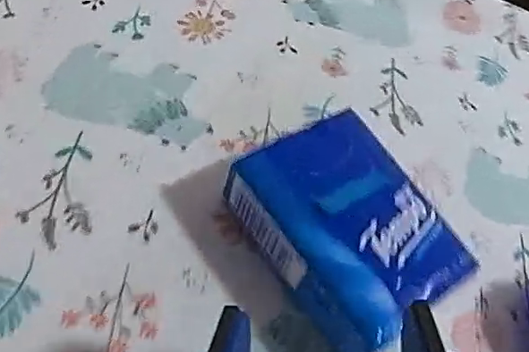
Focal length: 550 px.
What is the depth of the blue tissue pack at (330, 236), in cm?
18.2
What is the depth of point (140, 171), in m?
0.182
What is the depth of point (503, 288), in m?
0.208
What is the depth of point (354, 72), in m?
0.243
